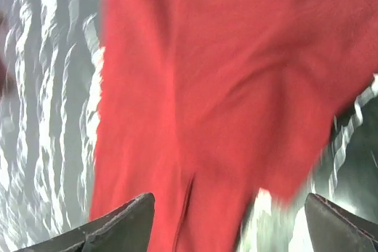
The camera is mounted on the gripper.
> To grab the cloth at 214,95, do I steer left or right?
A. left
B. right
A
> How far is the cloth at 214,95 from me, looking through this camera?
A. 42.5 cm
B. 23.9 cm
C. 75.7 cm
B
